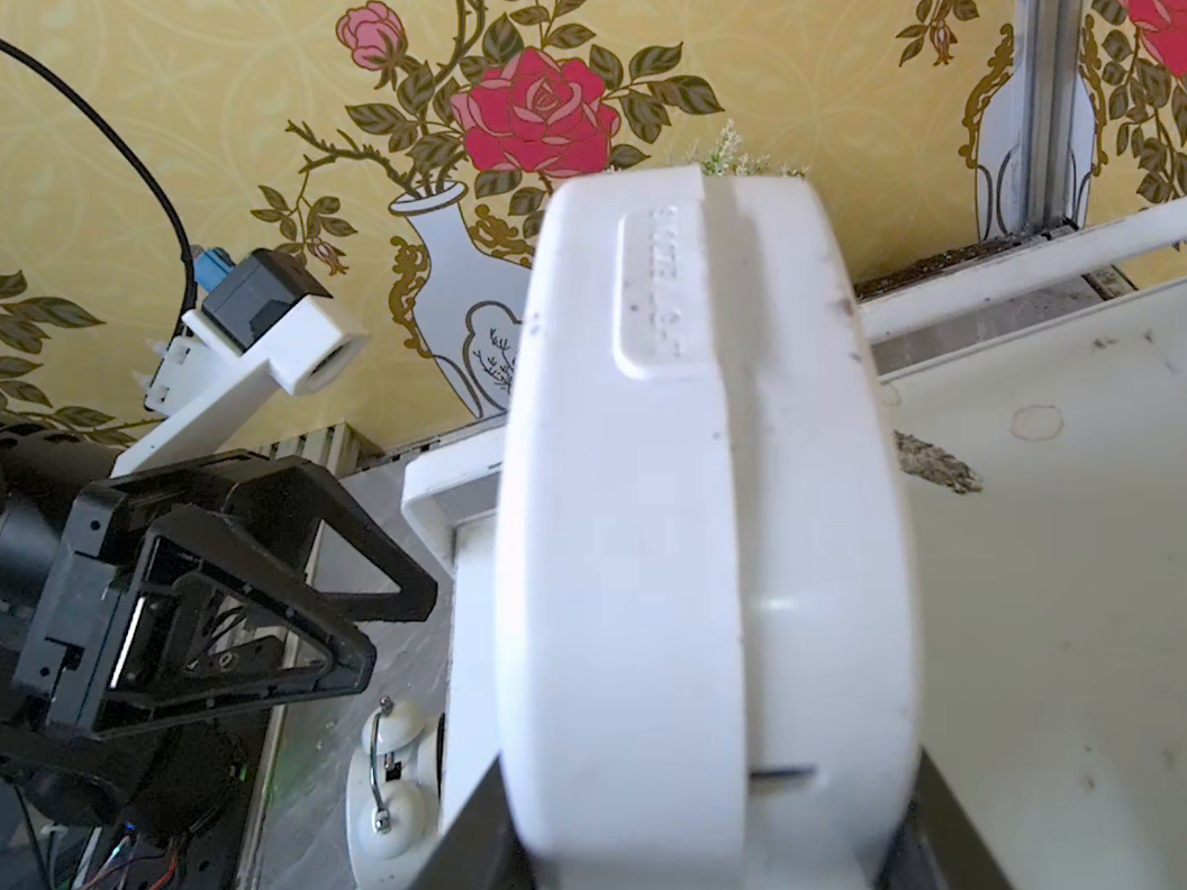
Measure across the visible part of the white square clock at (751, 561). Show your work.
Physical span ≈ 3.8 cm
Opposite edges: (496, 561), (914, 561)
Span in pixels = 914 − 496 = 418 px
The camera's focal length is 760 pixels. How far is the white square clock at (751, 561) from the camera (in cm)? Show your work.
Distance from the camera = focal length × physical span ÷ span in pixels = 760 × 3.8 ÷ 418 = 6.9 cm
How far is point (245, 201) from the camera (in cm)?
61.7
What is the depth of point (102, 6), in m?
0.518
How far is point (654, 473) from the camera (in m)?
0.070
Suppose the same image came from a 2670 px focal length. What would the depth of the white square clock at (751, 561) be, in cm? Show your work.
Distance from the camera = focal length × physical span ÷ span in pixels = 2670 × 3.8 ÷ 418 = 24.3 cm
